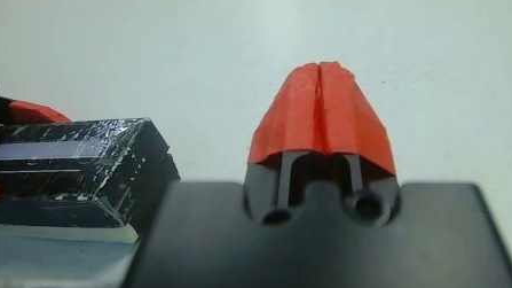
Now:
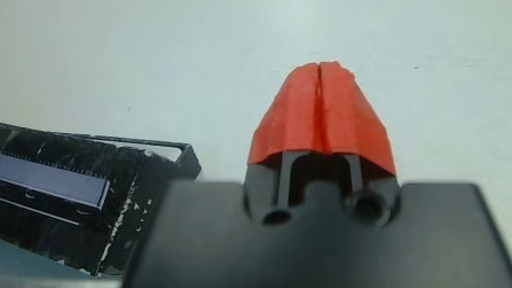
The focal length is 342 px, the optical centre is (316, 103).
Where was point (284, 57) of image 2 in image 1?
[273, 75]
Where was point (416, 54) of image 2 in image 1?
[398, 68]
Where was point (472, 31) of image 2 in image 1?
[450, 46]
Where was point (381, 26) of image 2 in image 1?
[365, 43]
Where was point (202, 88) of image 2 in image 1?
[193, 106]
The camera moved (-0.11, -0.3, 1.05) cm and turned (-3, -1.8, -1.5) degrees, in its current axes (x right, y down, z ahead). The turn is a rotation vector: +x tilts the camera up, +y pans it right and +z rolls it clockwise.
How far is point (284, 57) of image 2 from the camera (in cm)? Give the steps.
Match in image 1: (273, 75)
Lens distortion: small
Without the rotation = (273, 75) rotated by (3, 1.8, 1.5) degrees = (285, 56)
Disparity in x = 285 - 284 = 1 px, too small to triangulate
Estimated depth ≈ 30.7 cm
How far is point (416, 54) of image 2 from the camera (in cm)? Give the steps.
Match in image 1: (398, 68)
Lens distortion: small
Without the rotation = (398, 68) rotated by (3, 1.8, 1.5) degrees = (411, 52)
Disparity in x = 411 - 416 = -5 px, too small to triangulate
Estimated depth ≈ 28.3 cm
